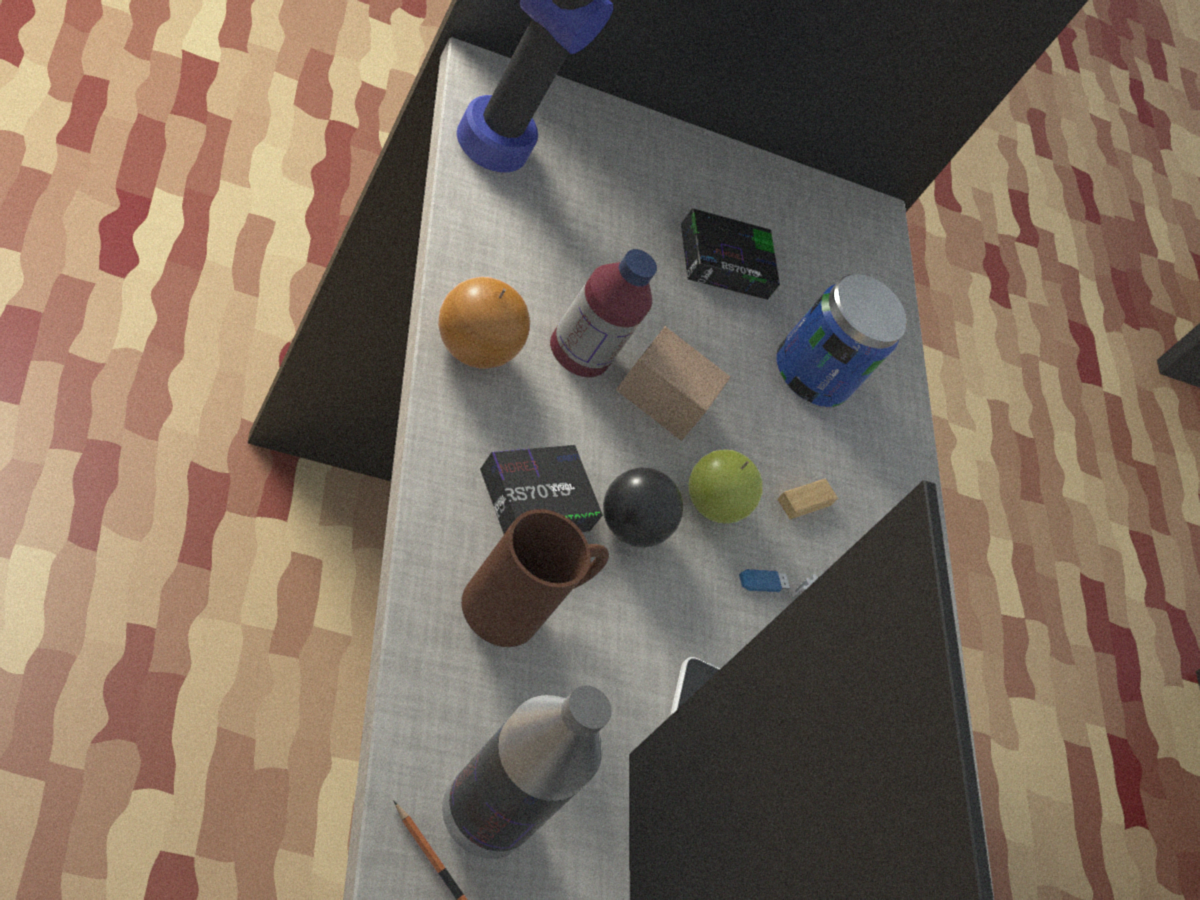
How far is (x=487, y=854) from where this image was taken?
3.790 ft

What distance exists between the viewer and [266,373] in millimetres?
2268

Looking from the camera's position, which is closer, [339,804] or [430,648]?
[430,648]

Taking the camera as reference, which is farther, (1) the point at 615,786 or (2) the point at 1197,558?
(2) the point at 1197,558

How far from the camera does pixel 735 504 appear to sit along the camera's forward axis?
1387 mm

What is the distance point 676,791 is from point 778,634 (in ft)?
0.480

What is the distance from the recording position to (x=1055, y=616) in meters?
2.670

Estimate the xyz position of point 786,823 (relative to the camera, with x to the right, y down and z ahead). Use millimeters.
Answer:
(105, 210, 918)

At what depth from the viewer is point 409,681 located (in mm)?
1213

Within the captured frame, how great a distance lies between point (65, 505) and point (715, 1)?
102.4 centimetres

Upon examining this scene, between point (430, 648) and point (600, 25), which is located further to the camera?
point (600, 25)

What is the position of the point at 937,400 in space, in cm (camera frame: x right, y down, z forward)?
(58.7, -8.6, 284.1)

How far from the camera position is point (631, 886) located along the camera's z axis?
108.8 centimetres

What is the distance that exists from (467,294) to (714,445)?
0.274m

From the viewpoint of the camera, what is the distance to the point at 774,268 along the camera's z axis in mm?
1607

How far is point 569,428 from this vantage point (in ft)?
4.645

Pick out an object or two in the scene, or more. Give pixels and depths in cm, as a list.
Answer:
- bottle [526,772]: 106.3 cm
- jar [841,340]: 149.0 cm

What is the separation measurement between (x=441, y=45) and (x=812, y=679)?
934mm
